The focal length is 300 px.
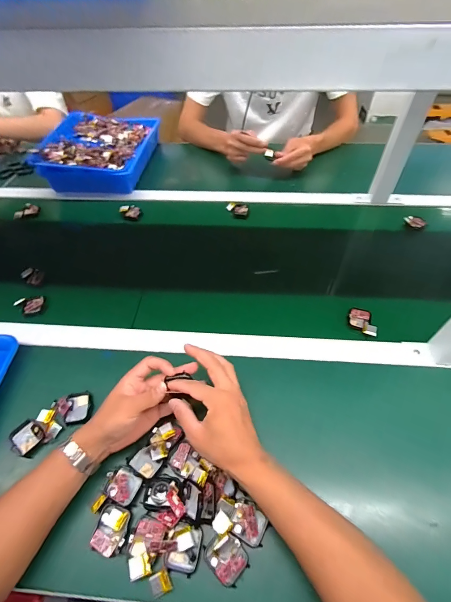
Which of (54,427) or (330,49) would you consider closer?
(330,49)

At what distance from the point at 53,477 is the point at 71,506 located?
57mm

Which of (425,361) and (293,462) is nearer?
(425,361)

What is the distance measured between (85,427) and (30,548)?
126 mm

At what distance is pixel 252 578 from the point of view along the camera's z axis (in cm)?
32.8

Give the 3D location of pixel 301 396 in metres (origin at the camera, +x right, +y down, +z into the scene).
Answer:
(0.154, 0.192, 0.608)

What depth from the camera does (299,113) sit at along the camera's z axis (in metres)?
0.922

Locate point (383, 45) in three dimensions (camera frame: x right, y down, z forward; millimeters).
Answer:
(108, -175, 206)

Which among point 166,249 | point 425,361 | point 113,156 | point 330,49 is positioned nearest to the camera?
point 330,49

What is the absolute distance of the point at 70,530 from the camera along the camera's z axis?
355 mm

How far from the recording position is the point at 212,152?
37.81 inches

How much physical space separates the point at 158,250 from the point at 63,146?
0.471 m

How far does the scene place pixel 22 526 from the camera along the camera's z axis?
320 millimetres

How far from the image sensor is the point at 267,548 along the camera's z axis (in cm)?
34.1

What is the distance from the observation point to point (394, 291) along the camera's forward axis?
747mm

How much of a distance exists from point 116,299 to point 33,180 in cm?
57.7

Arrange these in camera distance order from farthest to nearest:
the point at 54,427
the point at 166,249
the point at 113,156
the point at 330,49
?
the point at 166,249 > the point at 113,156 > the point at 54,427 > the point at 330,49

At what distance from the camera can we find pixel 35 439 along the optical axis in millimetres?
417

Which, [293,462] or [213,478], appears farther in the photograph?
[293,462]

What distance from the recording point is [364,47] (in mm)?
207

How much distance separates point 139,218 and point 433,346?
0.656 meters

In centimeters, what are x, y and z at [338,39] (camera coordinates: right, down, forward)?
(7.7, -17.8, 20.4)

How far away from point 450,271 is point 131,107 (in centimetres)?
237.1
